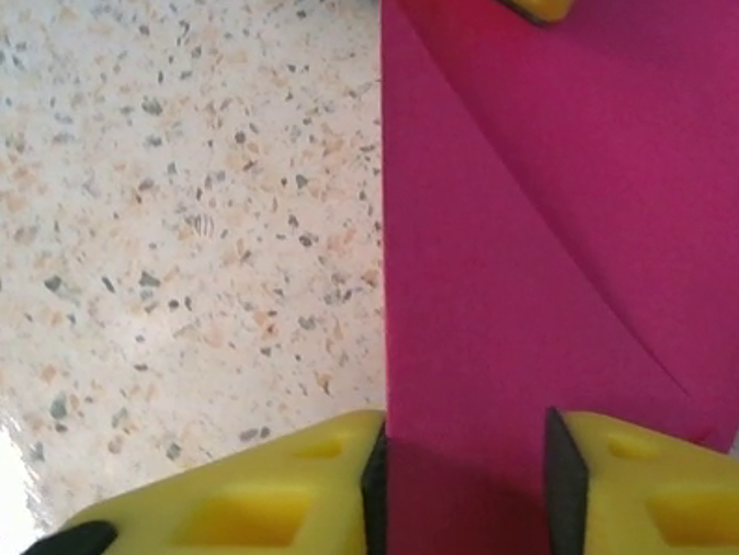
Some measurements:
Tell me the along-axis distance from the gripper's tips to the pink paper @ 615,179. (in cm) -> 5.6 centimeters.
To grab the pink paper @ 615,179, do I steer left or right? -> Right.
